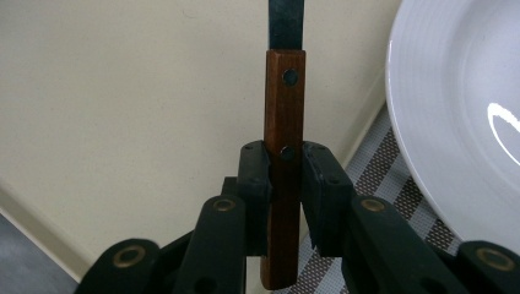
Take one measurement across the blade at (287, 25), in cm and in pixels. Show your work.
Actual size: about 1.1 cm
Edges: (269, 25), (302, 25)
Size in pixels = 302 - 269 = 33 px
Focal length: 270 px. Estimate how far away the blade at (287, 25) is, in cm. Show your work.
Distance from the camera = focal length * actual size / size in pixels = 270 * 1.1 / 33 = 9.0 cm
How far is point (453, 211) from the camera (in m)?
0.11
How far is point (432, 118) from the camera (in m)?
0.12
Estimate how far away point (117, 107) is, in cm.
18.9
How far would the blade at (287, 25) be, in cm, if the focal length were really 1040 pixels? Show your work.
Distance from the camera = focal length * actual size / size in pixels = 1040 * 1.1 / 33 = 34.7 cm
